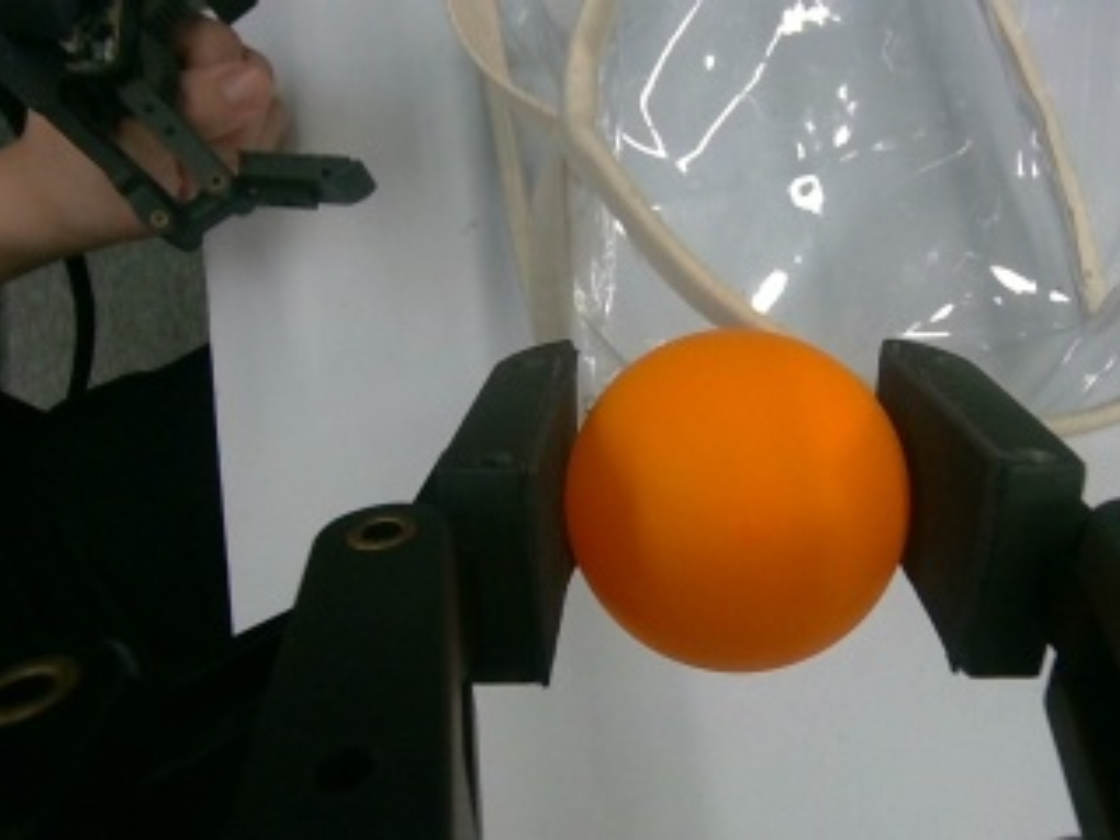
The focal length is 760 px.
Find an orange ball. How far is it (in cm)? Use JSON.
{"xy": [733, 467], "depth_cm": 8.9}
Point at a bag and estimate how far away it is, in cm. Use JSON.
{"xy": [1065, 187], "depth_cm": 33.0}
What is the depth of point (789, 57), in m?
0.358
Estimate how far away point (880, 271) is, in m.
0.335
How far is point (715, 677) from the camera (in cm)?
31.2
